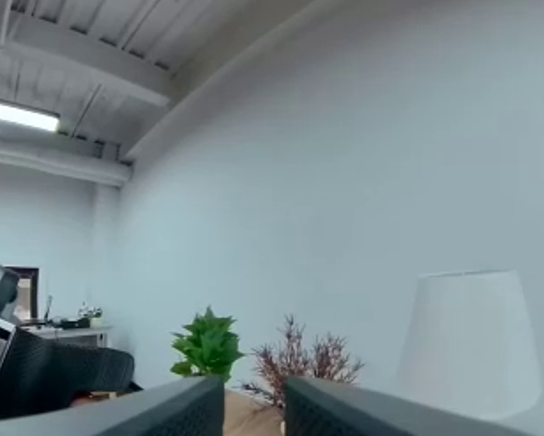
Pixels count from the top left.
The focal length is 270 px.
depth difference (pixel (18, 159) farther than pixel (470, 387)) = 212 cm
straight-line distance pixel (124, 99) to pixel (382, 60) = 259 cm
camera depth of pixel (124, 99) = 255 cm
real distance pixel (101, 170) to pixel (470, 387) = 388 cm
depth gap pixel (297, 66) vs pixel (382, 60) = 35 cm
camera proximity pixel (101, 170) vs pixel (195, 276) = pixel (195, 276)
